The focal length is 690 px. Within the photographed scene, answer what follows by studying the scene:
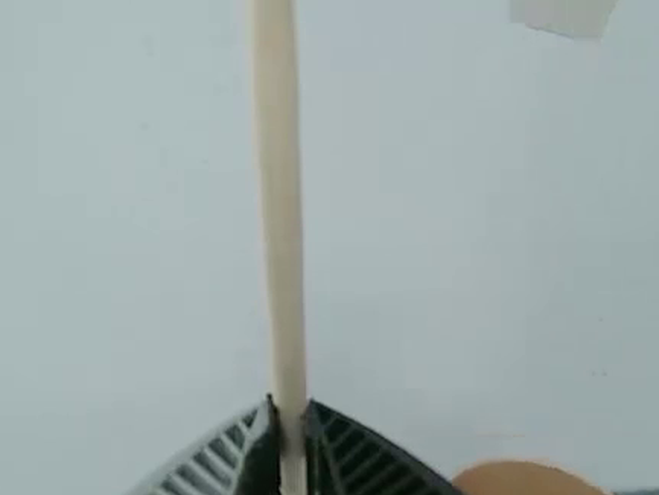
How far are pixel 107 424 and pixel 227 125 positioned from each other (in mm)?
232

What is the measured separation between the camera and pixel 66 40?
1.175 feet

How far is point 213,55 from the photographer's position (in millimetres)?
367

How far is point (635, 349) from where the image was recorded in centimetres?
47.7

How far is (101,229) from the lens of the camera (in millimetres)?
410

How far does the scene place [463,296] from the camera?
44.8cm

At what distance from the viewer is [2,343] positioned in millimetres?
442

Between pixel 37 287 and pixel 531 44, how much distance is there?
12.60 inches

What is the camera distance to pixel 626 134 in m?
0.407

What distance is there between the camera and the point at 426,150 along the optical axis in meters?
0.399

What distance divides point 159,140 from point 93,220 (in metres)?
0.064

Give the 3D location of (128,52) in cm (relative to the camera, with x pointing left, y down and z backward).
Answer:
(10.2, -9.9, -36.4)

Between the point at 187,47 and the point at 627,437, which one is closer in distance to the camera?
the point at 187,47

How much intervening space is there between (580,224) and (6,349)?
372 mm

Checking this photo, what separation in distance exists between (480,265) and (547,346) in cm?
8.6

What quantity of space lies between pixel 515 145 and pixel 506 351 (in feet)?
0.486

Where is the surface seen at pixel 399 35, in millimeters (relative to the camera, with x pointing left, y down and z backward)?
(-37, -110, -368)

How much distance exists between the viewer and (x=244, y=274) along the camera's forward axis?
43.0 centimetres

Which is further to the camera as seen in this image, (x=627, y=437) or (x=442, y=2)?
(x=627, y=437)

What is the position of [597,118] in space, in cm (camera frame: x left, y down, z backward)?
(-15.5, -7.5, -40.0)
